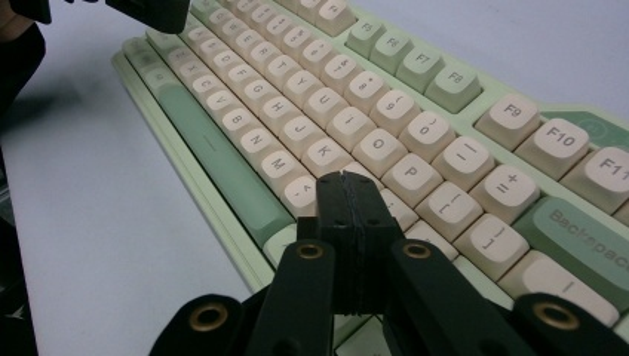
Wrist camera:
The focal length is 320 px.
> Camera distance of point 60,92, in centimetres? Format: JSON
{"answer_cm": 25}
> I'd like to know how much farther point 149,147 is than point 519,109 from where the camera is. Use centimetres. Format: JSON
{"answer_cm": 8}
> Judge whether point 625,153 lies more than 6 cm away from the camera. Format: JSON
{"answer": true}
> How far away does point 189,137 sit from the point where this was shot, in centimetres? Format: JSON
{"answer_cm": 16}
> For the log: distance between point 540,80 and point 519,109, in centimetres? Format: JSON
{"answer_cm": 8}
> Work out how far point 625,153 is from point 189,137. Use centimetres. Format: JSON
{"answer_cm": 18}
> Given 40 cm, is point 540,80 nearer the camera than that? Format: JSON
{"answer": true}
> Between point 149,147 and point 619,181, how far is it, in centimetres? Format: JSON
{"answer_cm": 23}
